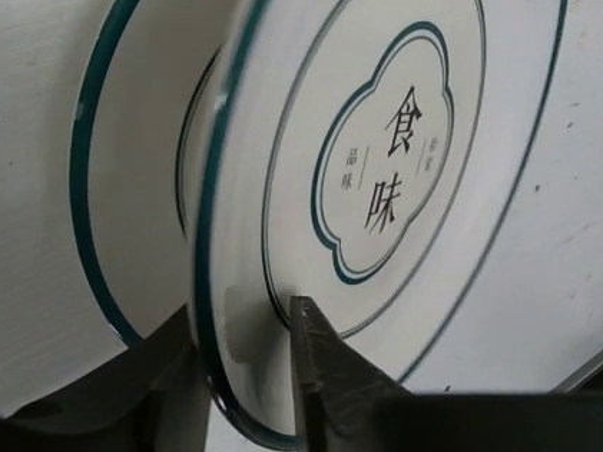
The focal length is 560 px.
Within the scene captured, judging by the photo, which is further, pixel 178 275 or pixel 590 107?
pixel 590 107

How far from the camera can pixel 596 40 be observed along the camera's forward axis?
26.8 cm

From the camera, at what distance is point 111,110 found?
146 mm

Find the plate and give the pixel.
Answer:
[398, 110]

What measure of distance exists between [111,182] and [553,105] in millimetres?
211

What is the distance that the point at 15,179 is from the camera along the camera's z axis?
139mm

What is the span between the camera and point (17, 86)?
5.16 inches

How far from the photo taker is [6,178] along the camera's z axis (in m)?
0.138

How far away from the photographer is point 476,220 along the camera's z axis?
26.3 centimetres

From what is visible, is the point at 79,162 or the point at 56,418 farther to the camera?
the point at 79,162

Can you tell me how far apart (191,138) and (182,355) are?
0.267 ft

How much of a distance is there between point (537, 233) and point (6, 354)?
0.269 metres

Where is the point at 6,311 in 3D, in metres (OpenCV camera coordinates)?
(-0.083, 0.024, 0.152)

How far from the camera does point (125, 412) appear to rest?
0.070 meters

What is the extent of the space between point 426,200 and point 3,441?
7.52 inches

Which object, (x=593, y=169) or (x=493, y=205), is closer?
(x=493, y=205)

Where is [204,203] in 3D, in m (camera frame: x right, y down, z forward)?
(-0.018, -0.004, 0.105)

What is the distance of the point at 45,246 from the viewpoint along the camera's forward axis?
0.496 feet
